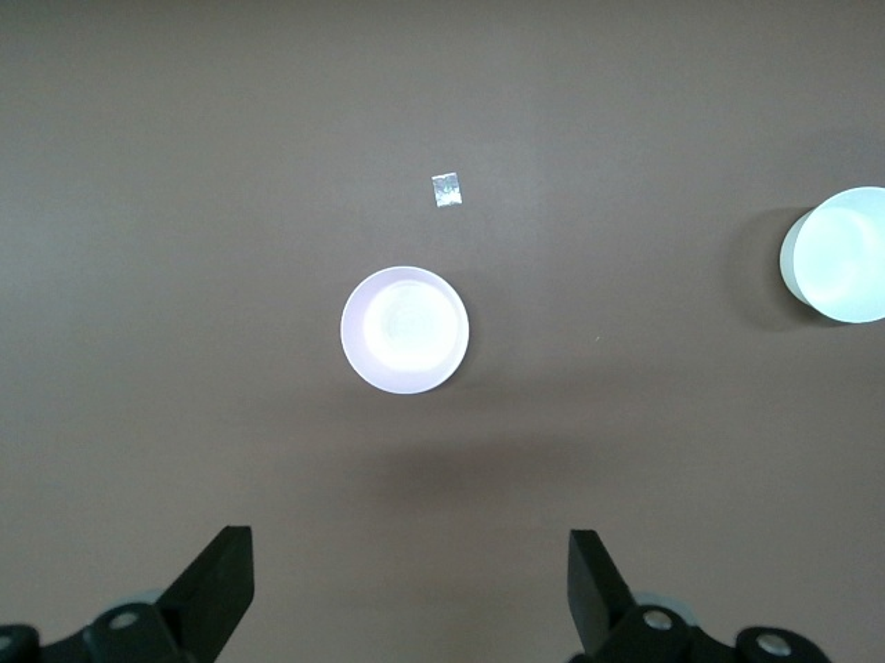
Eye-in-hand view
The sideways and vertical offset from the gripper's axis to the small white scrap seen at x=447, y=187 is 10 mm right and 177 mm up.
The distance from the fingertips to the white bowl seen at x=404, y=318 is 385 mm.
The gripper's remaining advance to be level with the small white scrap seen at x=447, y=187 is 376 mm.
